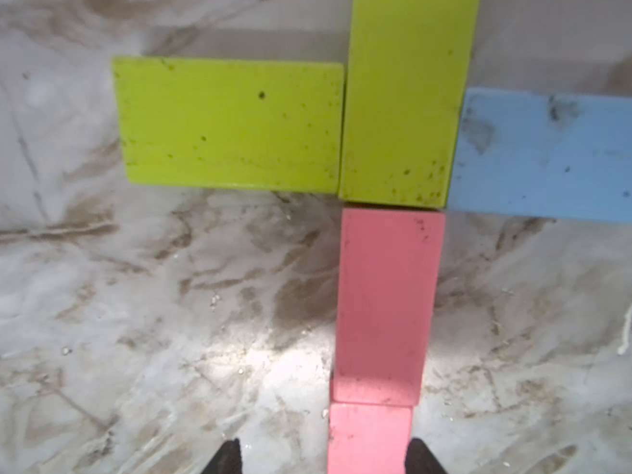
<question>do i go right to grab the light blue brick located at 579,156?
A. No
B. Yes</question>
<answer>B</answer>
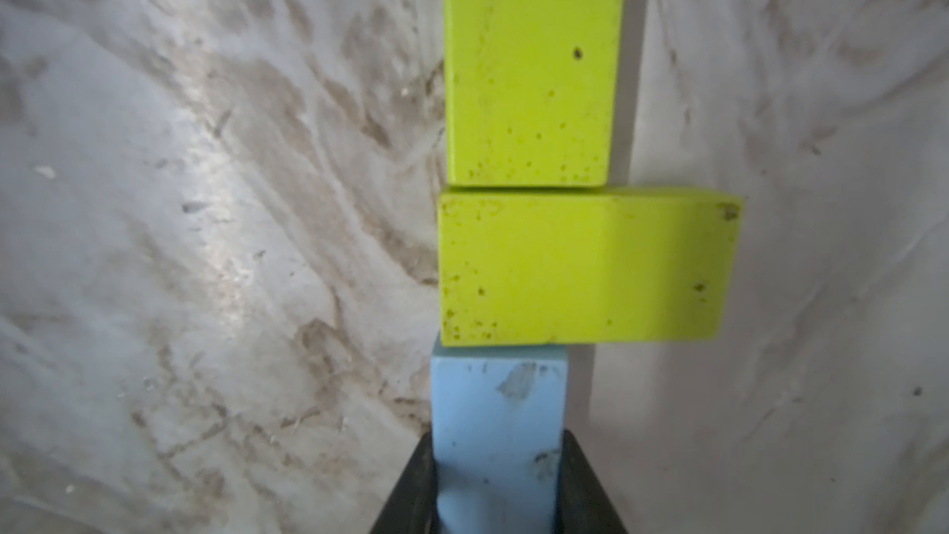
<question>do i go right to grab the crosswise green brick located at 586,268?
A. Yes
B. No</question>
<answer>A</answer>
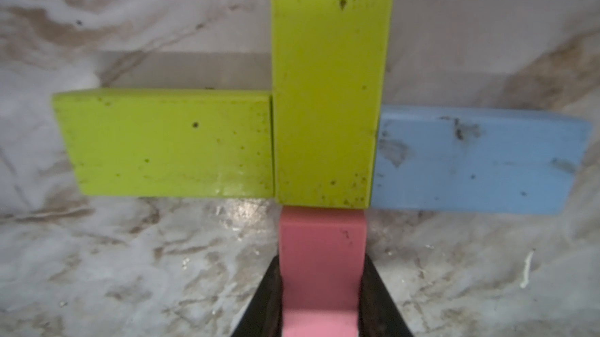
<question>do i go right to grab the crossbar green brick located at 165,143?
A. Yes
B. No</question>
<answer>B</answer>
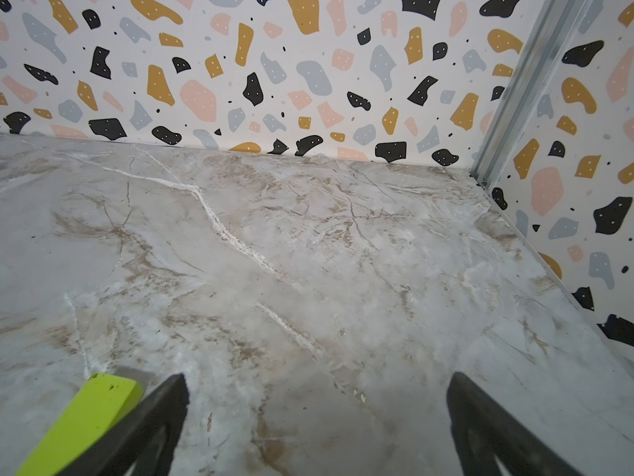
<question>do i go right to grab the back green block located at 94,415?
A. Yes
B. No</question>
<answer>B</answer>
